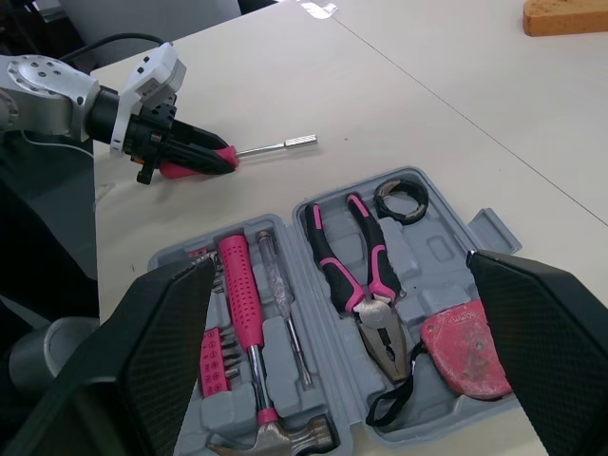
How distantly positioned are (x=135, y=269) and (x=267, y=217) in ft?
0.442

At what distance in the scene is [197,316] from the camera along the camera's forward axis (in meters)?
0.087

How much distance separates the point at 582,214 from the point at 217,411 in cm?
30.6

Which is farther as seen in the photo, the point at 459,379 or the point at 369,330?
the point at 369,330

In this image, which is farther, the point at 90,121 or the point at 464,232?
the point at 90,121

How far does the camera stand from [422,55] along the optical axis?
483 millimetres

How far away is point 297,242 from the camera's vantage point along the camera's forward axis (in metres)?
0.303

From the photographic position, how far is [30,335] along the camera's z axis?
0.392m

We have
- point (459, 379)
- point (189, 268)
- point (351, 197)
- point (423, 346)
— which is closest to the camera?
point (189, 268)

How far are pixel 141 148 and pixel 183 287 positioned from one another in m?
0.322

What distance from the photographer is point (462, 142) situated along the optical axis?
36.7 centimetres

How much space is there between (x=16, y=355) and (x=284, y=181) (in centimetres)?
32.7

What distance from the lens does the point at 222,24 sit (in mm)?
671

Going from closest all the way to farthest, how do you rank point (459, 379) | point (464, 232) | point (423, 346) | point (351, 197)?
point (459, 379) → point (423, 346) → point (464, 232) → point (351, 197)

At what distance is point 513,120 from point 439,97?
8.5 centimetres

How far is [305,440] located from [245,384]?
0.170 ft

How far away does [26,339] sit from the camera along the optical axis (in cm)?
38.9

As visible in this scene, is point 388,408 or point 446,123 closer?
point 388,408

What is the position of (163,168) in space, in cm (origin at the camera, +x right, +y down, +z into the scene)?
(-15.1, -6.4, 39.6)

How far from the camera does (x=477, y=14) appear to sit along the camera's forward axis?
0.525 metres

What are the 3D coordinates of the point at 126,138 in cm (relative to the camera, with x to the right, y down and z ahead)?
(-16.9, -8.6, 35.2)

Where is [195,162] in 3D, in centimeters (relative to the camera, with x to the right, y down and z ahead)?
(-11.3, -6.8, 38.2)

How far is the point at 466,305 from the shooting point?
0.242 meters
